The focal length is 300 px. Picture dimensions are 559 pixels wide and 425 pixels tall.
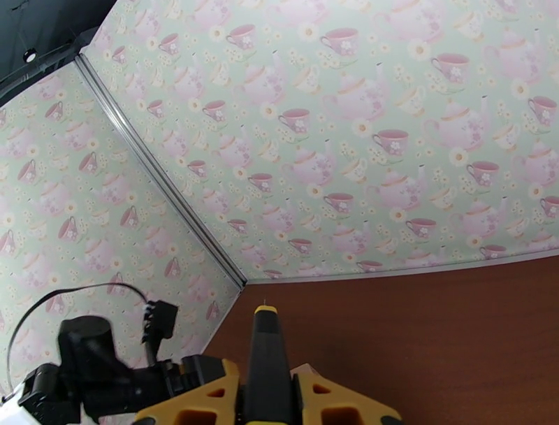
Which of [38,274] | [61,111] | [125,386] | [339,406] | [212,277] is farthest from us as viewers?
[212,277]

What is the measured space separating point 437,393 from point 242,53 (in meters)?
0.711

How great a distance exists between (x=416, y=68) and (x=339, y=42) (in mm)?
136

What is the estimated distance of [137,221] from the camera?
0.786 meters

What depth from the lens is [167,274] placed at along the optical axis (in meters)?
0.832

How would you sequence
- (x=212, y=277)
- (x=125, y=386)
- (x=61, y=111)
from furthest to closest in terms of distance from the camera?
1. (x=212, y=277)
2. (x=61, y=111)
3. (x=125, y=386)

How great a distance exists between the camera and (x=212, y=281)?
94.5 centimetres

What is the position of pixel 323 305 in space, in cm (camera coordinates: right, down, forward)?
(12.6, 17.2, 69.2)

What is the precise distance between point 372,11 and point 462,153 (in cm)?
28.9

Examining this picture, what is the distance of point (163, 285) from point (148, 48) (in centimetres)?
65.8

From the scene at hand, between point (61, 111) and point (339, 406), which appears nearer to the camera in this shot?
point (339, 406)

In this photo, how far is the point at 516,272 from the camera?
0.418 meters

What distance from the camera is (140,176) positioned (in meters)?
0.809

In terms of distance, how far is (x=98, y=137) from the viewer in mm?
713

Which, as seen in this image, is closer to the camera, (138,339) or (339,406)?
(339,406)

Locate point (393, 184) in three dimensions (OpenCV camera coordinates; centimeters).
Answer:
(24.3, -9.9, 53.9)

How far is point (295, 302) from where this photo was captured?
2.486ft

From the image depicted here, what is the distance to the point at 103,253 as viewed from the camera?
69.5 cm

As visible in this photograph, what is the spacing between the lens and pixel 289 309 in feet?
2.455

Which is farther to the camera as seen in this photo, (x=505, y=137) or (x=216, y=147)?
(x=216, y=147)

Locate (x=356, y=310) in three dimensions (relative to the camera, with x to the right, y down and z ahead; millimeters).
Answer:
(189, 168, 622)

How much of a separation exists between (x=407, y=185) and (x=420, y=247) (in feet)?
0.524

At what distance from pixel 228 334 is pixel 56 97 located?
0.875 meters
